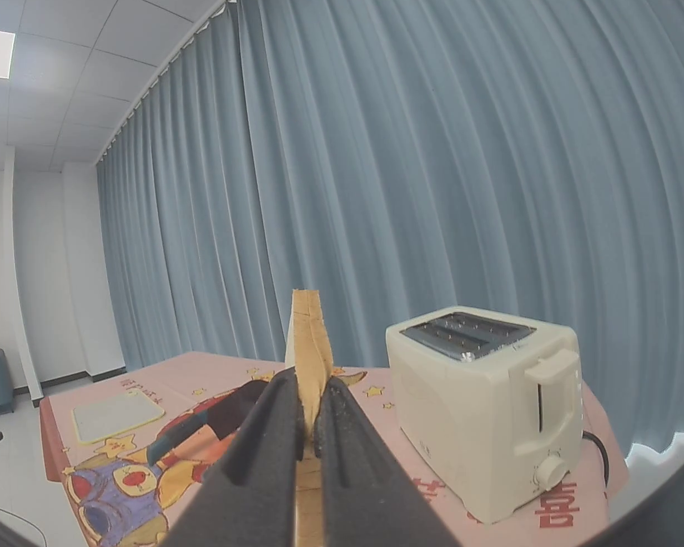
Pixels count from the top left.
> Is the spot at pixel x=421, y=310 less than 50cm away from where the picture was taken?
no
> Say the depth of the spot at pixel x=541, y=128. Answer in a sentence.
The camera is separated from the spot at pixel x=541, y=128 by 76.5cm.
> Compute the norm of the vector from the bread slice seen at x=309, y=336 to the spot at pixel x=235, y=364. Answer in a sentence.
The distance of the bread slice seen at x=309, y=336 from the spot at pixel x=235, y=364 is about 84.6cm.
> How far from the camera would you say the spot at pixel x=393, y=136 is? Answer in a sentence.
The picture puts the spot at pixel x=393, y=136 at a depth of 104.5cm.
